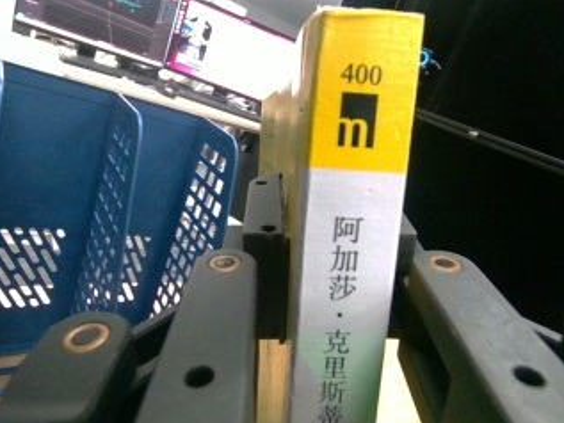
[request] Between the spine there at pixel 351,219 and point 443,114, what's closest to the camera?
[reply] the spine there at pixel 351,219
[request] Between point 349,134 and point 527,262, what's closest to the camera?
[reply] point 349,134
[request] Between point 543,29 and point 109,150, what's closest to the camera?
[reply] point 109,150
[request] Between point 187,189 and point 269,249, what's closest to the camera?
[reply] point 269,249
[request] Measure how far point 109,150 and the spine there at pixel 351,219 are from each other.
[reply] 30.5cm
